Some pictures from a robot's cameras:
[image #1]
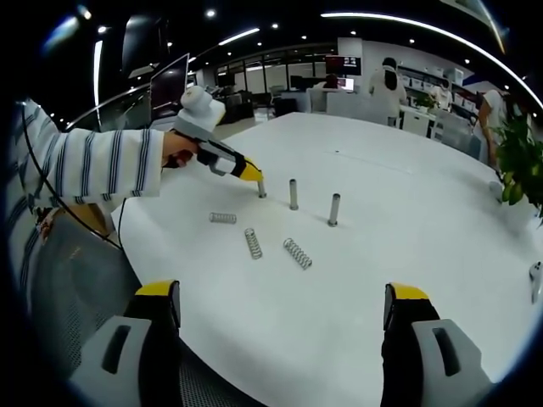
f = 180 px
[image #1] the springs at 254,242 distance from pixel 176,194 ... 28.0 cm
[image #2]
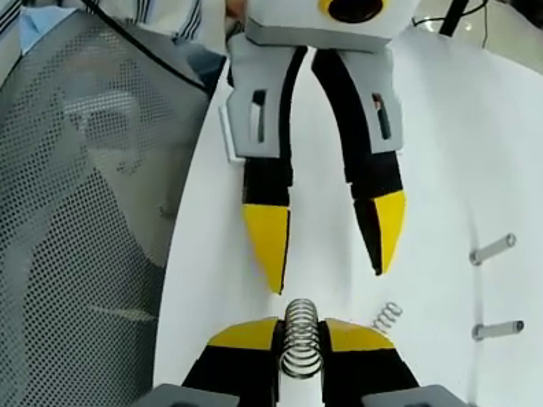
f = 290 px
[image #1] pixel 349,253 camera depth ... 24.3 cm
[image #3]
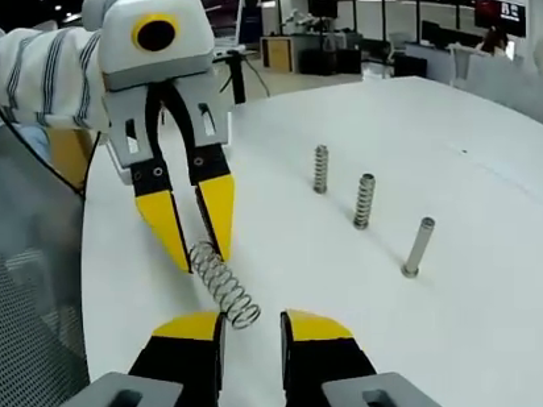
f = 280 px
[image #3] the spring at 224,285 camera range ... 13.4 cm
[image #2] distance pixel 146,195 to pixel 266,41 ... 19.0 cm
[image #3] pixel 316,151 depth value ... 30.7 cm
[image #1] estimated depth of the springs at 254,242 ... 27.0 cm
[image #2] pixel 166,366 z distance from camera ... 19.8 cm
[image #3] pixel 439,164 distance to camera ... 37.9 cm
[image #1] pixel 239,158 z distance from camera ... 29.3 cm
